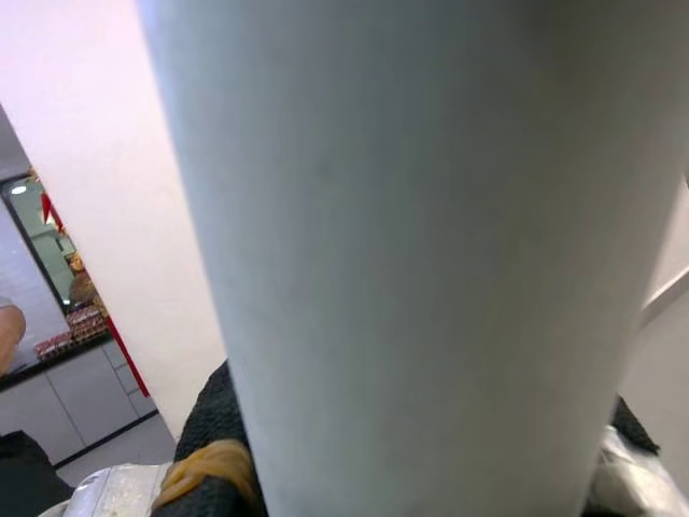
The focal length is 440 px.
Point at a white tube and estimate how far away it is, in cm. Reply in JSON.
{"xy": [432, 185], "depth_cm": 4.1}
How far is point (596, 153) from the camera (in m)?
0.04
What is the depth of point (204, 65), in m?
0.04
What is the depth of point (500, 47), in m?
0.04
